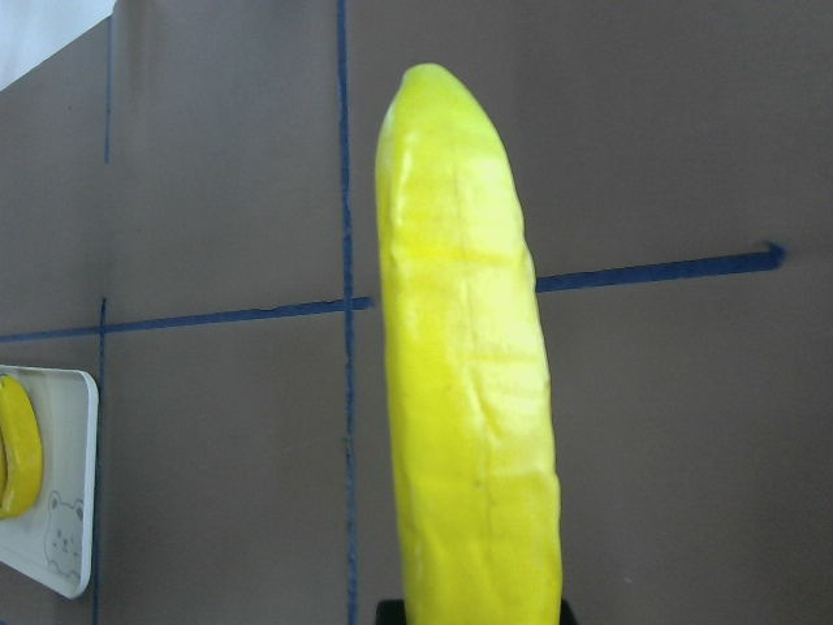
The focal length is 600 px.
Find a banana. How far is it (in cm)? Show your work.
Pixel: (473, 445)
Edge pixels: (386, 352), (543, 340)
Size in the image = sqrt((543 - 386)**2 + (352 - 340)**2) = 157 px
True size ~ 3.2 cm
Depth = focal length * true size / size in the image = 600 * 3.2 / 157 = 12.2 cm
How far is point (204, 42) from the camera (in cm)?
64.1
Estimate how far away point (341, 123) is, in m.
0.515
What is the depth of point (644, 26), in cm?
36.9
